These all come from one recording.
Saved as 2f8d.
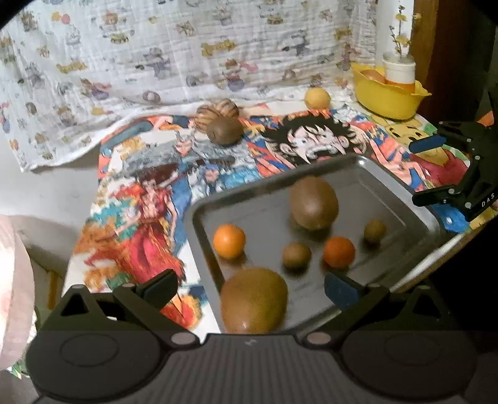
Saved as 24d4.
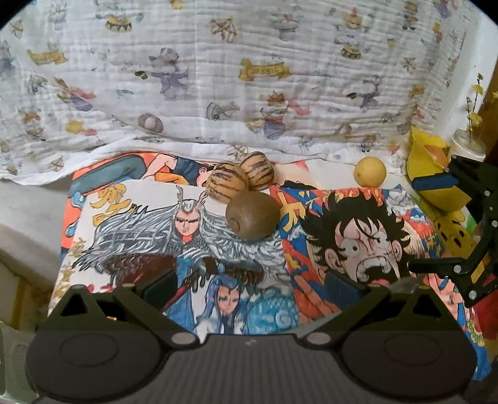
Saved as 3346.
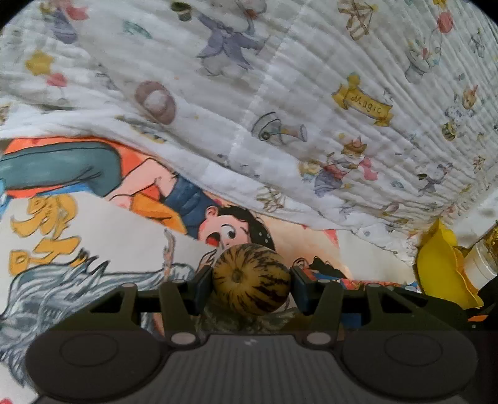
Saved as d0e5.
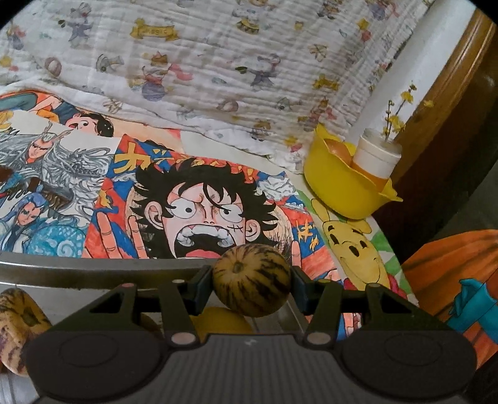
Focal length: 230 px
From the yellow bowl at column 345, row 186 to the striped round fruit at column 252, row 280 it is 11.4 in.
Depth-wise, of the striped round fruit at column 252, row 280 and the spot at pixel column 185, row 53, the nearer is the striped round fruit at column 252, row 280.
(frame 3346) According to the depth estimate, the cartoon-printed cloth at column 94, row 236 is 4.9 in from the camera.
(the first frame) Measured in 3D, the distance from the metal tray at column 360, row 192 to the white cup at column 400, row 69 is 13.3 in.
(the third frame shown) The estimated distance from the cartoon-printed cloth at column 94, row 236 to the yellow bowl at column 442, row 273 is 19.2 in.
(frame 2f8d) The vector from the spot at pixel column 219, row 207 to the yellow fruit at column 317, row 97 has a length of 13.5 in.
